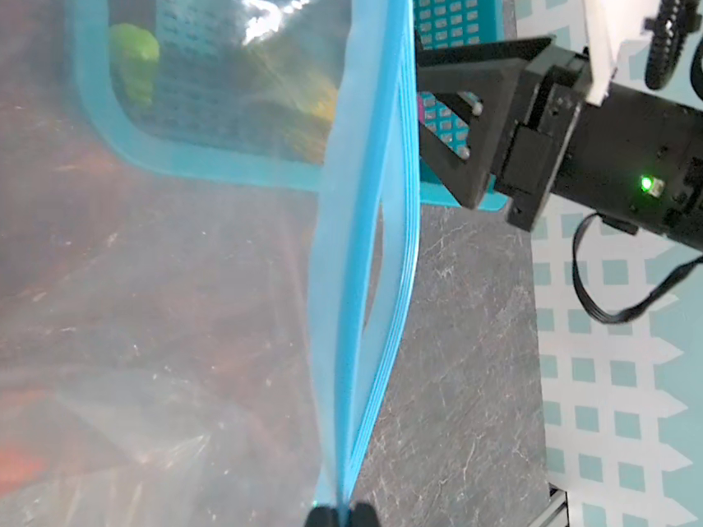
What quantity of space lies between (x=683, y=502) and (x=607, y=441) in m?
0.098

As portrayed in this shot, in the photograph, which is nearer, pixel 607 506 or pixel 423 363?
pixel 423 363

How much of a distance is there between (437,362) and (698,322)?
34.4cm

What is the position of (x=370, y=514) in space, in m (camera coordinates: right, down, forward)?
(0.003, 0.038, 0.093)

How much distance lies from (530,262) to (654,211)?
0.502 m

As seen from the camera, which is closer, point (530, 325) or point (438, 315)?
point (438, 315)

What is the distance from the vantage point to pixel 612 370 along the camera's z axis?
0.731 m

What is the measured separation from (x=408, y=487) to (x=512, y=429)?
0.215 m

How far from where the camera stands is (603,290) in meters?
0.733

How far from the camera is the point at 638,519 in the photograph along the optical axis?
0.724m

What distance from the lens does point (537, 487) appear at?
719 mm

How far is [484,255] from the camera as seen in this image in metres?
0.641

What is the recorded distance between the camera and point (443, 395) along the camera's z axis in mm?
561

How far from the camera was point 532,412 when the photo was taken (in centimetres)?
72.0

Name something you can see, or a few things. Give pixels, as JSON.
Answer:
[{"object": "zipper", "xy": [378, 132]}]

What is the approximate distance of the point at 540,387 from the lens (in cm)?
74.1

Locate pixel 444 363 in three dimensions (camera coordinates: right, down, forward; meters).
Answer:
(0.092, 0.092, 0.564)

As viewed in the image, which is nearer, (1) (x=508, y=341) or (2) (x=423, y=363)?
(2) (x=423, y=363)
